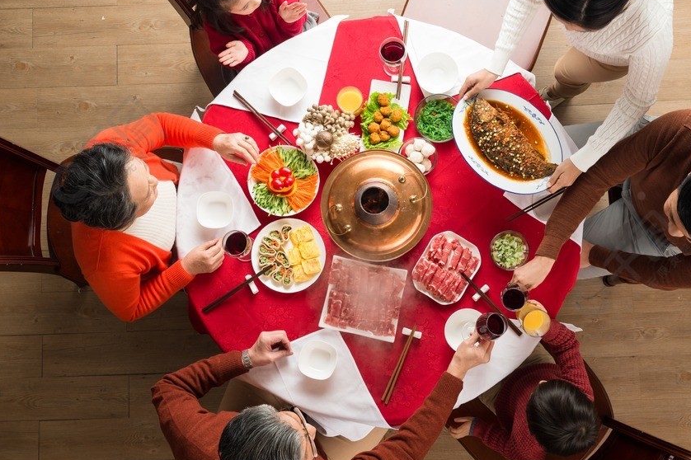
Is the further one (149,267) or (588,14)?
(149,267)

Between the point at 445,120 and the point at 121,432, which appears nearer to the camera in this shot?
the point at 445,120

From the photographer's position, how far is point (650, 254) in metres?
2.08

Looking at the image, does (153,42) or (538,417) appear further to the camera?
(153,42)

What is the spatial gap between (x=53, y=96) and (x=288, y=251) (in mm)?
2130

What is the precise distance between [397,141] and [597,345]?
1.79 meters

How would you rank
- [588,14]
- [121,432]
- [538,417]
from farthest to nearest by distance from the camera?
1. [121,432]
2. [538,417]
3. [588,14]

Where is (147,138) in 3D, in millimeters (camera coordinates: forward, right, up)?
(1945, -750, 350)

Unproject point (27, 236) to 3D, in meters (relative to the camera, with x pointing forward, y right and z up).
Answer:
(2.04, -1.24, -0.02)

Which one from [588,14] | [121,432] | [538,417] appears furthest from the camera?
[121,432]

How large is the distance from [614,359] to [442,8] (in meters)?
2.07

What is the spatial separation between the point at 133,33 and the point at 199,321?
6.41 feet

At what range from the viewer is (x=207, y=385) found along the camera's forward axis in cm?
192

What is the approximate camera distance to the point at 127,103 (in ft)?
9.82

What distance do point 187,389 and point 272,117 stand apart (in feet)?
3.46

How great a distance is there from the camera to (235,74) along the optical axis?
232cm

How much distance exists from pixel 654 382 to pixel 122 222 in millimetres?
2765

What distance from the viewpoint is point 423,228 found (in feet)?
5.21

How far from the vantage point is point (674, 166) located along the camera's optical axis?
5.72 ft

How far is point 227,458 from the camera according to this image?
1576mm

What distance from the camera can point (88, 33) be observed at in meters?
3.06

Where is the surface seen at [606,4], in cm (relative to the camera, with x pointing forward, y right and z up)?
(134, 72, 62)

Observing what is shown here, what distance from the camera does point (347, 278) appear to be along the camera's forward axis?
5.94 feet
